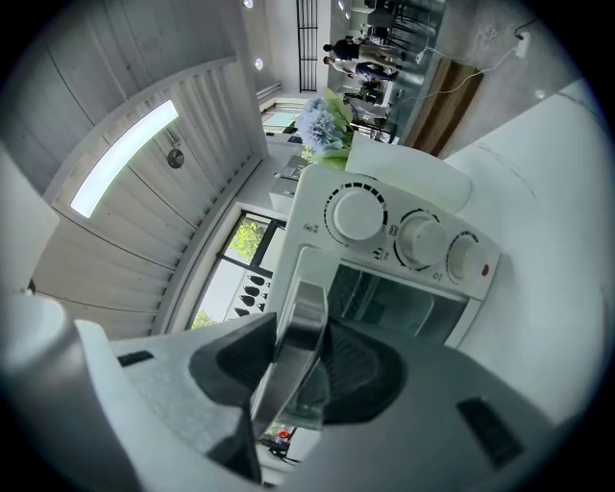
**Determine whether point (206, 231) is located at a distance greater than 0.9 m from the camera.
(A) Yes
(B) No**
A

**Which has the larger depth value, point (244, 137) or the door handle at (292, 356)?
(A) point (244, 137)
(B) the door handle at (292, 356)**
A

**Is point (269, 206) nearer to the point the photo was taken from than point (255, 158)?
(A) No
(B) Yes**
B

**Quick one: depth of point (288, 212)?
(A) 1.26 m
(B) 2.16 m**
B

